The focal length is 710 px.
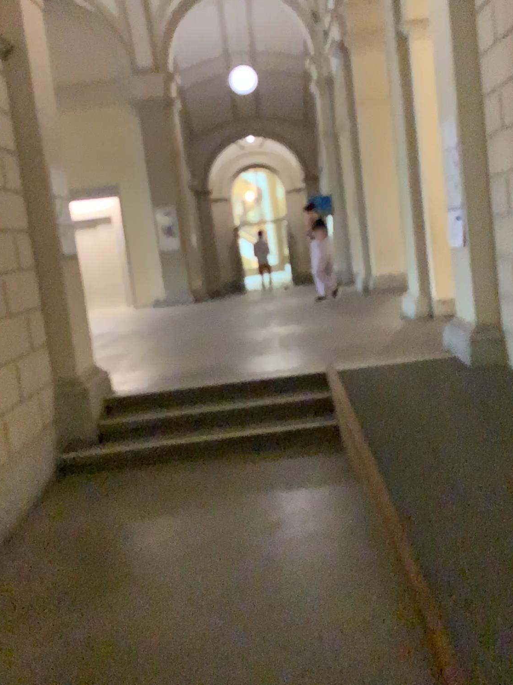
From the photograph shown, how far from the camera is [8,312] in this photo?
15.3 feet

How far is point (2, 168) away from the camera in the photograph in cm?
471

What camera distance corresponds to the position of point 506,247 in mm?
4763

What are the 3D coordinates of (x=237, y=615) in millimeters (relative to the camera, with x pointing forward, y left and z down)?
(2910, 77, 1097)

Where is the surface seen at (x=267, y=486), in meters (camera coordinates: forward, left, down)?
(4.38, -0.07, 0.87)

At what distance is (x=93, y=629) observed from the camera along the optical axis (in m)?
2.96

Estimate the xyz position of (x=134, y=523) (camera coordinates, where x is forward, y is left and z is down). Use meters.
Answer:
(4.05, 0.68, 1.01)

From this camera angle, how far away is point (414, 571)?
2798mm

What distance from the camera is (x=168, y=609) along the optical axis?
9.97 feet

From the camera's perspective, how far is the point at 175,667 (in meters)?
2.62

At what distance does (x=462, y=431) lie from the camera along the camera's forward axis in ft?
13.6

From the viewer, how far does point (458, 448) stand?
3908 mm

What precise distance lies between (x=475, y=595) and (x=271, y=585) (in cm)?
90
